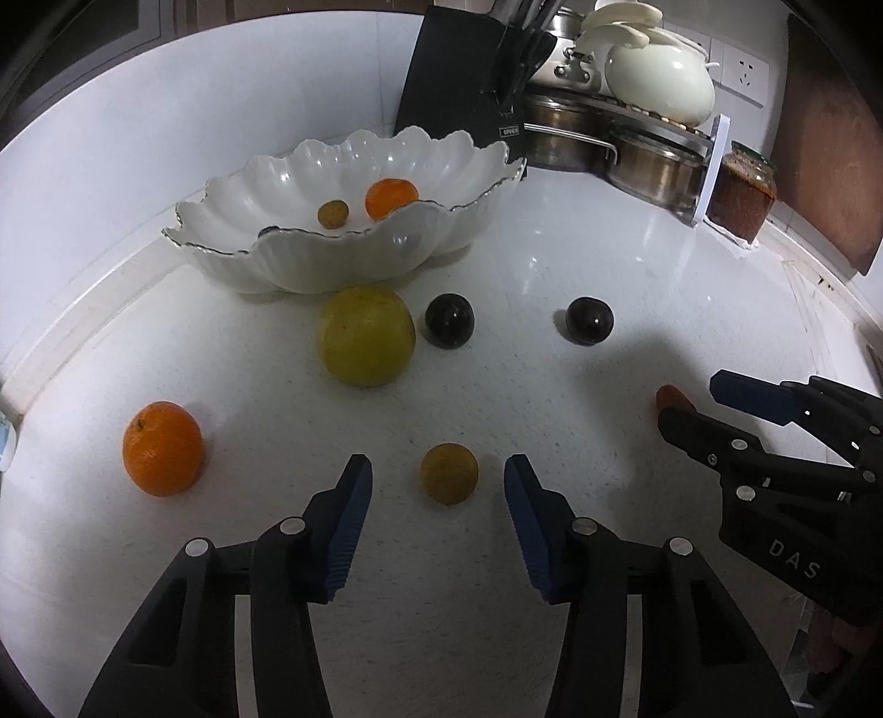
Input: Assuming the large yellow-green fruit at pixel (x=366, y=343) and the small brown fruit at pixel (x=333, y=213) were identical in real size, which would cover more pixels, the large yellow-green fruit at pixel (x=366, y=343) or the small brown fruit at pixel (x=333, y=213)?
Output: the large yellow-green fruit
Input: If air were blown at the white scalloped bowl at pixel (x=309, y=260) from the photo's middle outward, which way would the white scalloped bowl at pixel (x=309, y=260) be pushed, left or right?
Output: left
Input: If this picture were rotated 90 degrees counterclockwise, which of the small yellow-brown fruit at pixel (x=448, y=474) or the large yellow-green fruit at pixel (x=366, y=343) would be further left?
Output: the large yellow-green fruit
